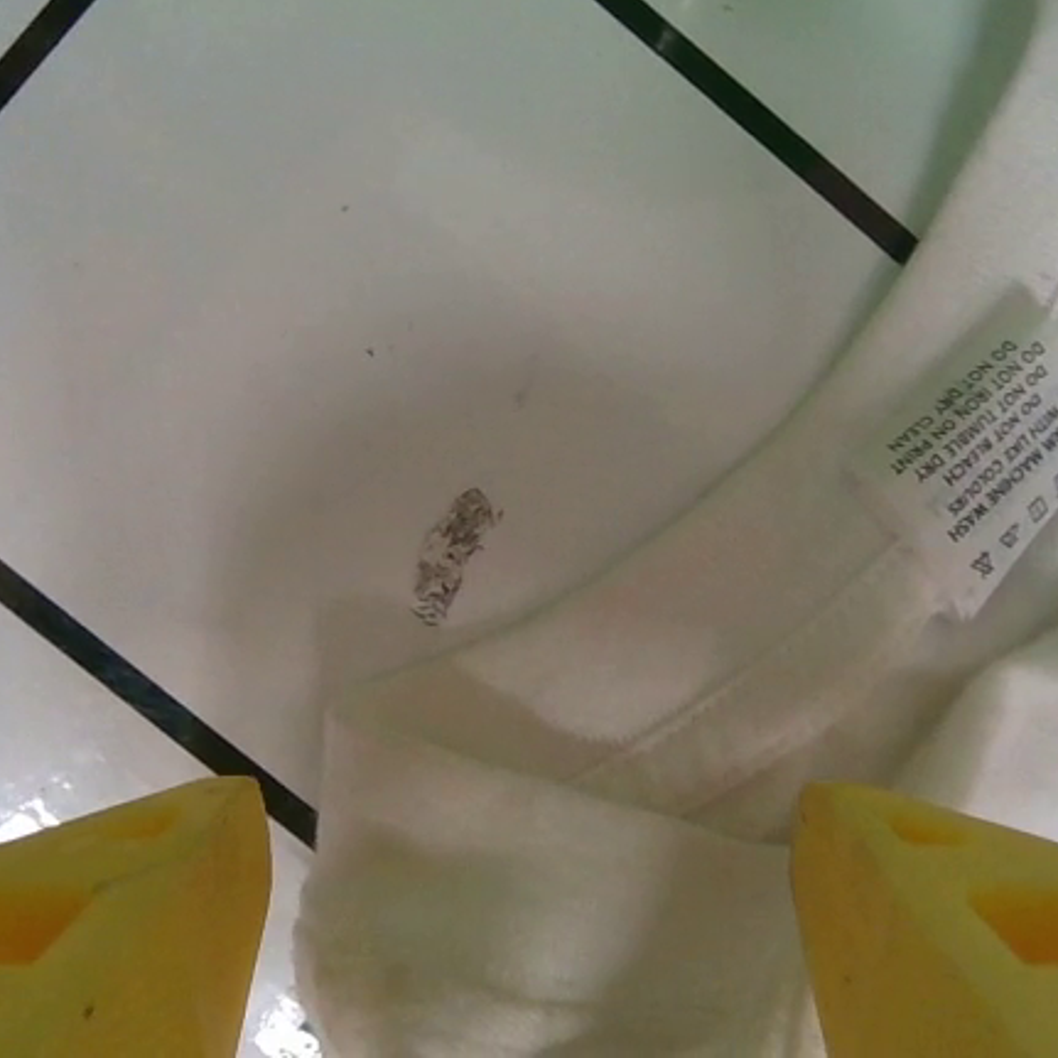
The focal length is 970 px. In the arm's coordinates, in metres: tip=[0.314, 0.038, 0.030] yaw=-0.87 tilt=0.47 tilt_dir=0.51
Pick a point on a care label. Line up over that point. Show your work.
Care label: at (988, 482)
Spot straight below the gripper: (513, 770)
Offset right in the image ≈ 0.058 m
Offset up in the image ≈ 0.033 m
Image right, in the arm's axes = (cos(yaw), sin(yaw)) = (cos(-0.87), sin(-0.87)) = (0.645, -0.764)
Image up, in the arm's axes = (-sin(yaw), cos(yaw)) = (0.764, 0.645)
Move = offset right · image right + offset up · image up = 0.058 · (0.645, -0.764) + 0.033 · (0.764, 0.645) = (0.063, -0.023) m
New position = tip + move = (0.314, 0.038) + (0.063, -0.023) = (0.377, 0.015) m
Length of the move = √(0.063² + (-0.023)²) = 0.067 m
Already lined up (within 0.02 m)? 0.067 ≥ 0.02, so no
